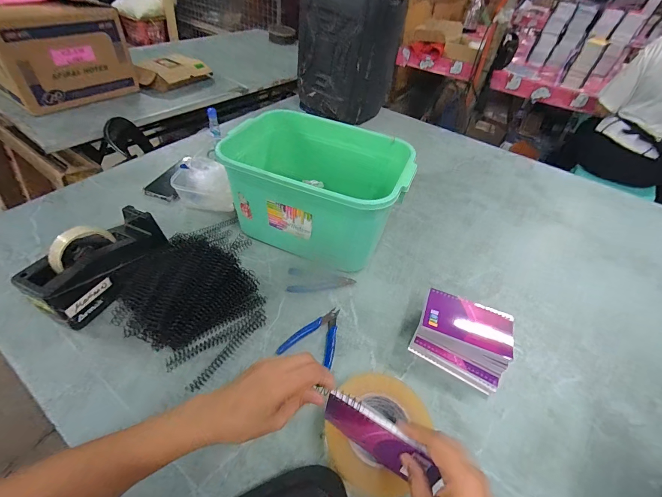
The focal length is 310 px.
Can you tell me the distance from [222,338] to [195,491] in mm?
193

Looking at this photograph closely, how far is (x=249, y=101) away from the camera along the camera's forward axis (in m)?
1.638

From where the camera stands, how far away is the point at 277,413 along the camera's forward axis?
0.289 m

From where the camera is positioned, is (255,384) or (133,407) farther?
(133,407)

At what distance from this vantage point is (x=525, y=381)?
477 millimetres

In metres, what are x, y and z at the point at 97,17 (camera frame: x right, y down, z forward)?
(-1.045, -1.032, 1.380)

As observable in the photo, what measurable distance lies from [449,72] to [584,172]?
0.976 m

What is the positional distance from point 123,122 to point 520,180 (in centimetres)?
149.8

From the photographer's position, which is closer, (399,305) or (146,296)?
(146,296)

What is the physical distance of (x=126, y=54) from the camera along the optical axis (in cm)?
150.9

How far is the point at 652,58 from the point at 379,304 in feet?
5.664

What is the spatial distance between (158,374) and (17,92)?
1.620m

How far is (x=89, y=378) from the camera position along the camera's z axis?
448 mm

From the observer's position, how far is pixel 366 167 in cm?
67.0

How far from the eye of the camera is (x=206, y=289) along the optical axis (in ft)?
1.619

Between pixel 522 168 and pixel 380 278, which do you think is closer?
pixel 380 278

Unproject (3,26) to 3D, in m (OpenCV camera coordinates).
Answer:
(-1.269, -0.859, 1.193)

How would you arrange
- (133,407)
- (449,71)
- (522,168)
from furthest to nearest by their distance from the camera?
(449,71) → (522,168) → (133,407)

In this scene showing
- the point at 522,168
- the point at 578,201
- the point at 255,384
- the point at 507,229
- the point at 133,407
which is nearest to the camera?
the point at 255,384

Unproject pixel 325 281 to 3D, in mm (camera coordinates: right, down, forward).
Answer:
(-10, 63, 594)

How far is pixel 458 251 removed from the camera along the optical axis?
2.226 ft

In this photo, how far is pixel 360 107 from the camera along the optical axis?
1.048 meters

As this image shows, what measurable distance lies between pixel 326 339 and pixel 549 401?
345mm
